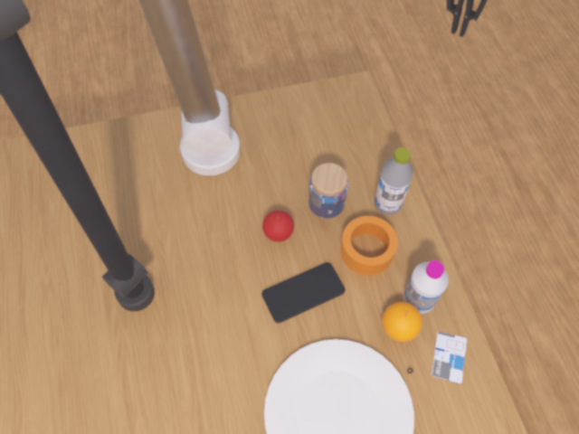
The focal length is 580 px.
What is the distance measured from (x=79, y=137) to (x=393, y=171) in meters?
0.71

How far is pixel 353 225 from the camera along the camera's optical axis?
1.14 meters

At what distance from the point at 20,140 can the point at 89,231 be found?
588 millimetres

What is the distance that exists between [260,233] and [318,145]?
25.8 centimetres

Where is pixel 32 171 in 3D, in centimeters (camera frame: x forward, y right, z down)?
(125.6, -55.9, -9.9)

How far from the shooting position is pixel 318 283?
1123 millimetres

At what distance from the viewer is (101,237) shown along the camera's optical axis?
0.86m

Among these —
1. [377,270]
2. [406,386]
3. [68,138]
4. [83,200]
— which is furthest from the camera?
[377,270]

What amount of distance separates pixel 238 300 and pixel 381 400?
1.053ft

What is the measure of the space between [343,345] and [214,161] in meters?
0.47

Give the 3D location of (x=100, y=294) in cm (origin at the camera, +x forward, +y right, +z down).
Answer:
(111.8, -36.4, 14.9)

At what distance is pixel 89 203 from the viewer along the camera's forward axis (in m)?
0.78

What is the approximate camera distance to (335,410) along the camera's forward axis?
1.01 m

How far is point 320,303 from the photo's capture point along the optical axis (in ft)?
3.62

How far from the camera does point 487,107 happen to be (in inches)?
95.10

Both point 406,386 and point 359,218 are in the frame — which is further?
point 359,218

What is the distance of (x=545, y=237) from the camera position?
2.12 m

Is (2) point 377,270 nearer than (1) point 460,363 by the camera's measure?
No

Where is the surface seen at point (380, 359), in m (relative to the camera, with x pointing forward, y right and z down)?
(1.045, 0.164, 0.257)

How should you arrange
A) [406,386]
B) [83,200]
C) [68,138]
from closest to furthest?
[68,138] → [83,200] → [406,386]

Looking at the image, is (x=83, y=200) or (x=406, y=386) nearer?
(x=83, y=200)

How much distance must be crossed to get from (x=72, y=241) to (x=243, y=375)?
0.45 metres

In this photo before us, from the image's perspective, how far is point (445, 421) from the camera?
100.6 cm
